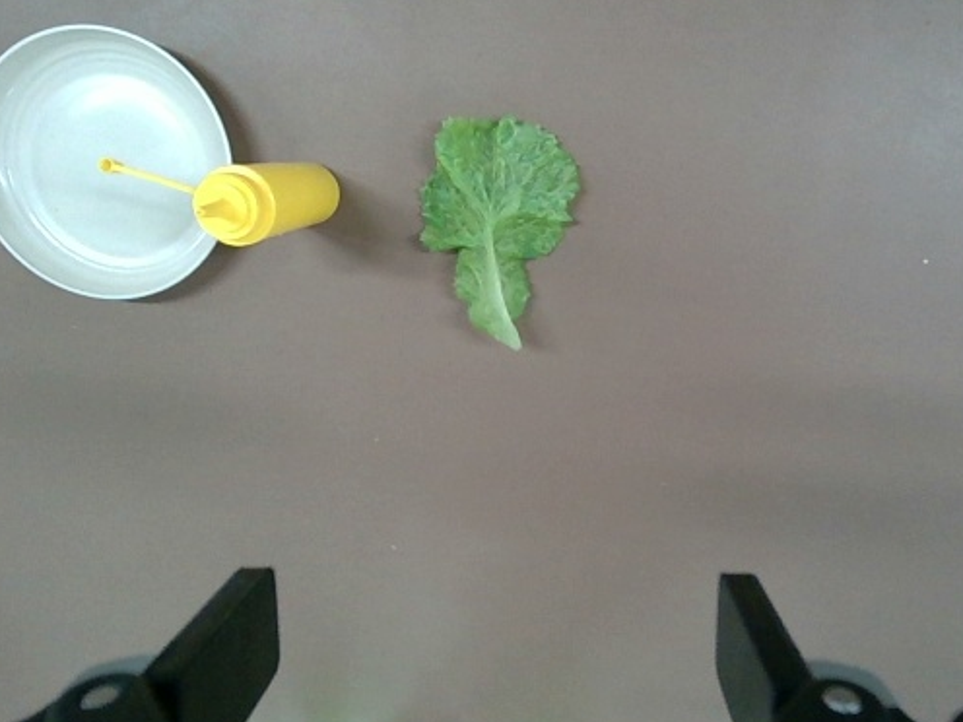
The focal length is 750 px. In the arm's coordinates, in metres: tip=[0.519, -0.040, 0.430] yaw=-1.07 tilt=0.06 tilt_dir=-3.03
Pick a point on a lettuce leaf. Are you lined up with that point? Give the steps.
Lettuce leaf: pixel (499, 193)
Spot straight below the gripper: (547, 297)
Offset right in the picture ≈ -0.034 m
Offset up in the picture ≈ 0.081 m
Picture right, in the arm's axes = (cos(yaw), sin(yaw)) = (cos(-1.07), sin(-1.07)) = (0.480, -0.877)
Picture up, in the arm's axes = (-sin(yaw), cos(yaw)) = (0.877, 0.480)
Move = offset right × picture right + offset up × picture up = -0.034 × (0.480, -0.877) + 0.081 × (0.877, 0.480) = (0.055, 0.069) m
Target = tip + move = (0.519, -0.040) + (0.055, 0.069) = (0.574, 0.029) m
Distance to move = √(0.055² + 0.069²) = 0.088 m
Lined up (within 0.02 m)? 0.088 ≥ 0.02, so no
